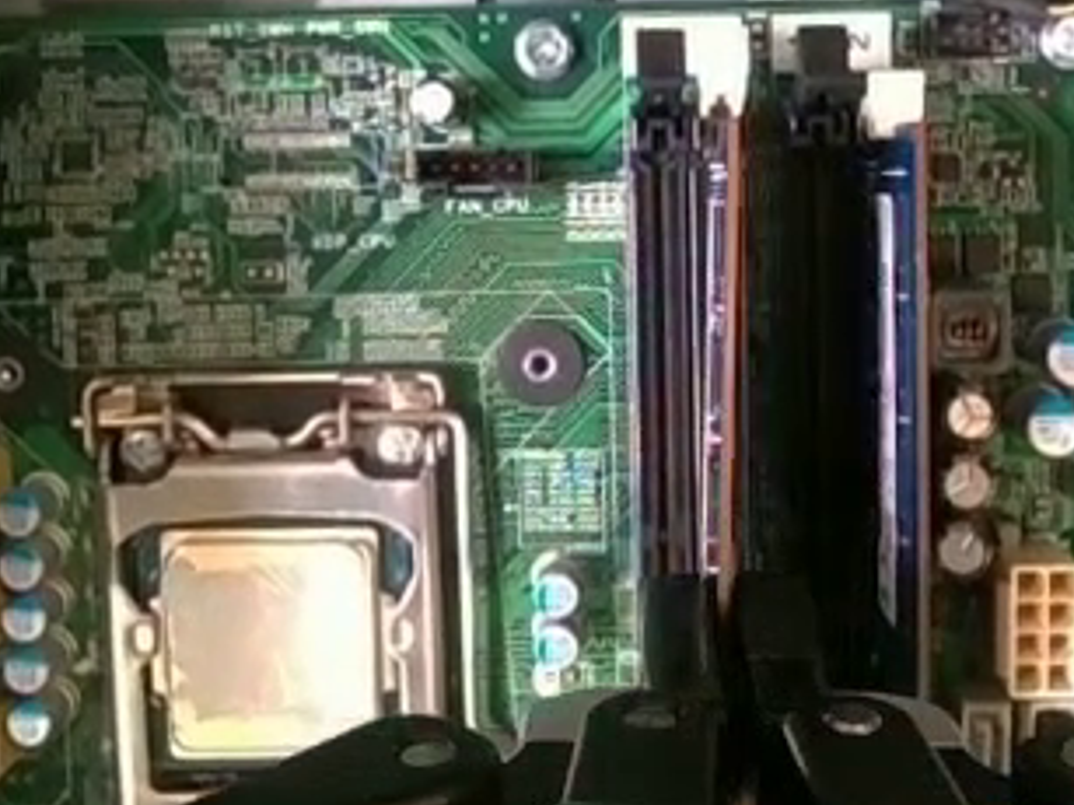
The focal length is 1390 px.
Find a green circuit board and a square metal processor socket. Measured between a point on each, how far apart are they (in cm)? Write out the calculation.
Green circuit board: at (152, 197), depth: about 19.2 cm
Square metal processor socket: at (271, 670), depth: about 19.2 cm
Offset across the image: about 6.8 cm
Depth offset = 19.2 - 19.2 = 0.0 cm
Total distance = sqrt(offset across the image^2 + depth offset^2) = sqrt(6.8^2 + 0.0^2) = 6.8 cm
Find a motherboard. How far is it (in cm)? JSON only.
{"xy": [36, 425], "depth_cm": 19.3}
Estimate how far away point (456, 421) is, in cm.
19.2
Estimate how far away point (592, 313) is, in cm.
19.2
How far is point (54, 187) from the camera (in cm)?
19.2
